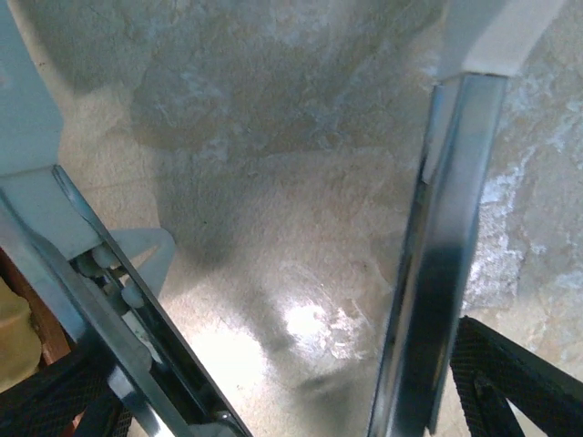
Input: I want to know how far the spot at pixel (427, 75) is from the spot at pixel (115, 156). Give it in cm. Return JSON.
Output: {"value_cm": 8.4}
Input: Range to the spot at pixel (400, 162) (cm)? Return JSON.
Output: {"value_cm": 9.3}
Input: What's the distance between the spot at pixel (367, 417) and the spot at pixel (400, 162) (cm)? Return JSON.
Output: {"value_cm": 8.4}
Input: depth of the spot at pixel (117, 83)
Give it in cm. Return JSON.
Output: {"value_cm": 9.2}
